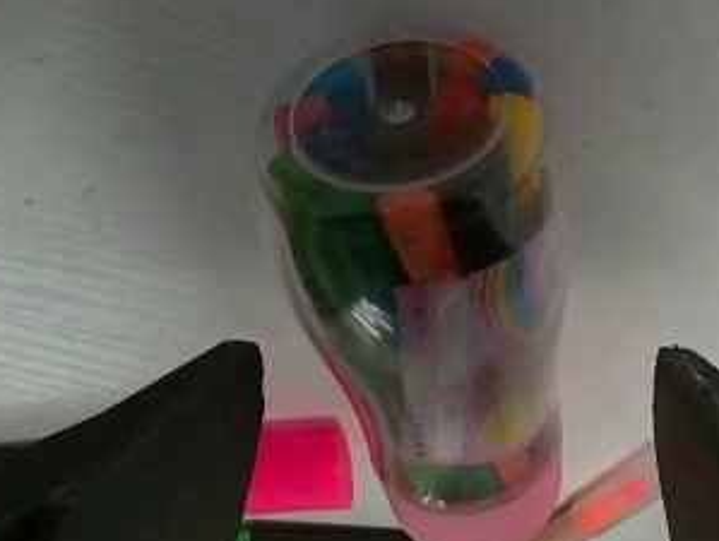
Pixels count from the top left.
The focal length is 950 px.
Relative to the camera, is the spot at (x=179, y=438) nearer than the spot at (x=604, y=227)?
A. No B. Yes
B.
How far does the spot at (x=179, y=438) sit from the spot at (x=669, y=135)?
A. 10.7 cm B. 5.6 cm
A.
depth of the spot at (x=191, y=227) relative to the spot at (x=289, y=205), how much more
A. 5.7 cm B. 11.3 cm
A.
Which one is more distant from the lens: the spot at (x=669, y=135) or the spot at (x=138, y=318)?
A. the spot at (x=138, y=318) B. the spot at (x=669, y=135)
A.
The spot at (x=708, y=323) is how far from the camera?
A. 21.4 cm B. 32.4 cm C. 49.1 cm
A.
